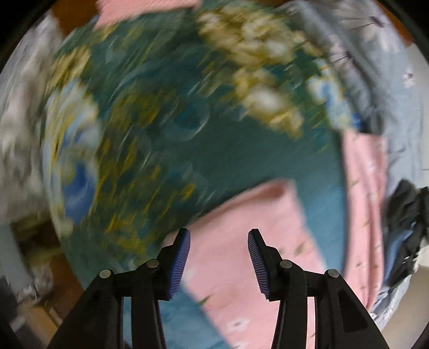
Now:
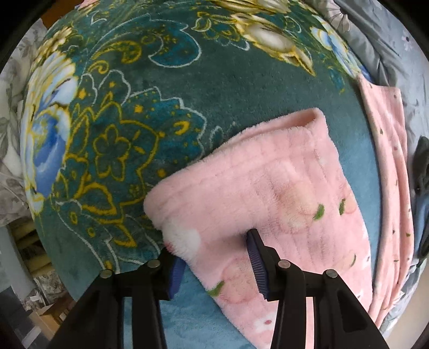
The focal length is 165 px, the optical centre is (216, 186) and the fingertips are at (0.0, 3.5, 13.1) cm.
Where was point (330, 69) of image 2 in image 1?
[315, 128]
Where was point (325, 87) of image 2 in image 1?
[306, 149]
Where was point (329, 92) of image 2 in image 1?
[309, 153]
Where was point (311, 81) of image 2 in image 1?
[294, 146]
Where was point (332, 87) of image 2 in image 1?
[313, 147]
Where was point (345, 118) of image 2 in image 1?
[319, 176]
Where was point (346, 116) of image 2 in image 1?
[320, 173]
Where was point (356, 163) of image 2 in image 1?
[323, 213]
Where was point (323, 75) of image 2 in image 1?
[307, 135]
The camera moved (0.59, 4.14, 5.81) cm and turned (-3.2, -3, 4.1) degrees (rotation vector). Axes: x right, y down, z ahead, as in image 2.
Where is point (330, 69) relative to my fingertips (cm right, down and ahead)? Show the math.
In image 1: (315, 128)
Lens distortion: too large to triangulate
Depth by eye ~ 14.3 cm
Right of the camera ~ 16.0 cm
Down from the camera ~ -16.5 cm
Offset = (right, down, depth) - fingertips = (16.0, -16.5, 14.3) - (0.0, 3.5, 13.1) = (16.0, -20.0, 1.2) cm
Between the fingers? no
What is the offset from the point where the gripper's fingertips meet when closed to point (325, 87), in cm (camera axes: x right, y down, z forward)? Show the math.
In image 1: (306, 149)
Lens distortion: too large to triangulate
Depth by eye ~ 14.1 cm
Right of the camera ~ 13.4 cm
Down from the camera ~ -12.1 cm
Offset = (right, down, depth) - fingertips = (13.4, -12.1, 14.1) - (0.0, 3.5, 13.1) = (13.4, -15.6, 1.0) cm
Between the fingers? no
